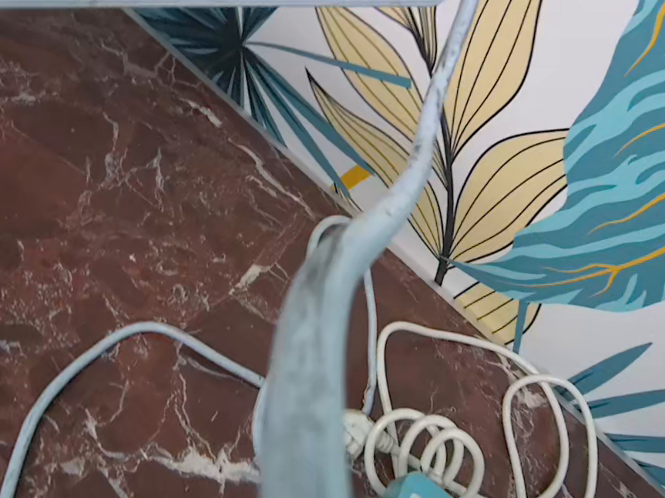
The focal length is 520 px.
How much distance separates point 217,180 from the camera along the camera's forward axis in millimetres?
536

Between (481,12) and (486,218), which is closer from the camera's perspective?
(481,12)

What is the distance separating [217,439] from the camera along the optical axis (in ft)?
1.236

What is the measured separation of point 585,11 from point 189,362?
0.424 m

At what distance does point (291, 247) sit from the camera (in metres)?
0.525

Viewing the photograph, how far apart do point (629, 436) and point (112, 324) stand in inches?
20.94

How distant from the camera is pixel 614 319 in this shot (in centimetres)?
52.9

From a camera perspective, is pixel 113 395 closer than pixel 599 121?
Yes

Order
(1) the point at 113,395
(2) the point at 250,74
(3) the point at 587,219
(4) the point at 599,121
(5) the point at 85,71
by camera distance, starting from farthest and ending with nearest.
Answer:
(2) the point at 250,74 → (5) the point at 85,71 → (3) the point at 587,219 → (4) the point at 599,121 → (1) the point at 113,395

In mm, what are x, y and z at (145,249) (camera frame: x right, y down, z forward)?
(-162, 0, 447)

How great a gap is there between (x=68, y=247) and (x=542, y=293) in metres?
0.461

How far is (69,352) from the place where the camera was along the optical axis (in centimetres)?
36.8

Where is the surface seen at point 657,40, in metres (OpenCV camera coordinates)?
(0.265, -0.159, 0.418)

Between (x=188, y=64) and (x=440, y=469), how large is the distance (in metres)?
0.530

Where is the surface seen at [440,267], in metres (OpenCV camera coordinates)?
(0.125, 0.019, 0.607)

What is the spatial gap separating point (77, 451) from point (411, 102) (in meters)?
0.419

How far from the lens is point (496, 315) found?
23.38 inches

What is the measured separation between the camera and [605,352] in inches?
21.56

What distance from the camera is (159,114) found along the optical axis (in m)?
0.560

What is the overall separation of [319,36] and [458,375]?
36.7 cm

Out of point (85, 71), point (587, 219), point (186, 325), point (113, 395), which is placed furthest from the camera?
point (85, 71)

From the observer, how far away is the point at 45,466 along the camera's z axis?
32.3 cm
